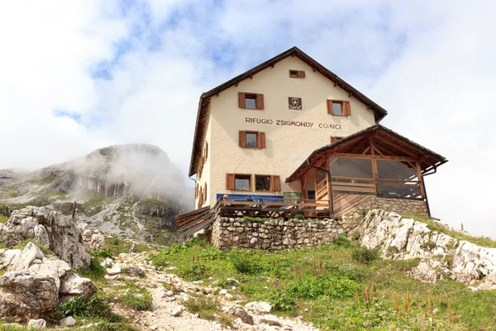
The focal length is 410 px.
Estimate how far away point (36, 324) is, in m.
7.559
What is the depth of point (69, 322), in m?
8.000
